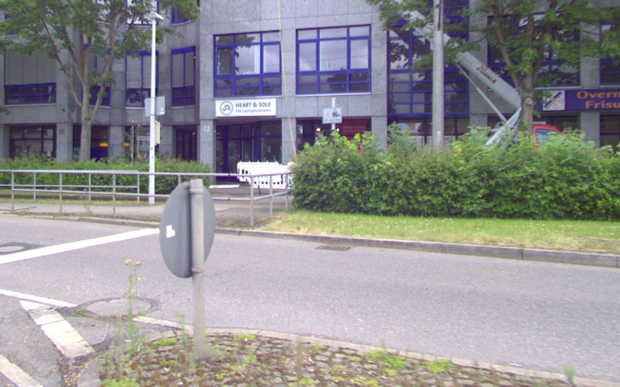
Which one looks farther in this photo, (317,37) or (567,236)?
(317,37)

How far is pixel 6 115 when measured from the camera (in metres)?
25.6

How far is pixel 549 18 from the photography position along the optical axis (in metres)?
18.1

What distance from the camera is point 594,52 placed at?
55.6ft

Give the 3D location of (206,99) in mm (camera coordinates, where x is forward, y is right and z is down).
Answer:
(23735, -4575, -4050)

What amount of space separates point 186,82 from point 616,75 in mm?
18347

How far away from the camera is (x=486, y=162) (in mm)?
11847

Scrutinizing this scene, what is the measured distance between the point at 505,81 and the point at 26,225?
16.3 metres

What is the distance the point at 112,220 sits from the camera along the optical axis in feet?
34.6

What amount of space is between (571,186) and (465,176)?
194 centimetres

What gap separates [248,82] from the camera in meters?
23.6

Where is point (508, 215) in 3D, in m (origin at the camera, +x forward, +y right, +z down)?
(11.99, 4.02, 0.42)

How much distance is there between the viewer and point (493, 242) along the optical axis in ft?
25.8

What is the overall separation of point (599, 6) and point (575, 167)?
8.15 meters

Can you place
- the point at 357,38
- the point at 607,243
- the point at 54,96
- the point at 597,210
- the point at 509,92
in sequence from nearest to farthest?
the point at 607,243 → the point at 597,210 → the point at 509,92 → the point at 357,38 → the point at 54,96

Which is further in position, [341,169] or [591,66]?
[591,66]

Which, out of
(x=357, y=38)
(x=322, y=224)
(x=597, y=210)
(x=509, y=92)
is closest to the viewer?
(x=322, y=224)

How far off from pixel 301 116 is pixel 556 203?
13184mm

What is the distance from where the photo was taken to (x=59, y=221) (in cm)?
1080

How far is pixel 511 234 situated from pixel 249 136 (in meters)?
20.7

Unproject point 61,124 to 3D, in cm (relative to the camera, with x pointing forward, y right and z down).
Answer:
(2512, -1201, -320)

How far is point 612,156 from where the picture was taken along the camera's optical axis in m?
11.7

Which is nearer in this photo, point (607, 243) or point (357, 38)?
point (607, 243)
